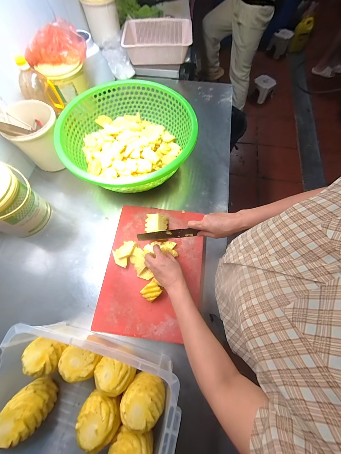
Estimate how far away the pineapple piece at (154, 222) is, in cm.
59.9
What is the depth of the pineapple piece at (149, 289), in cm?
51.7
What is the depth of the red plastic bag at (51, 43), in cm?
63.8
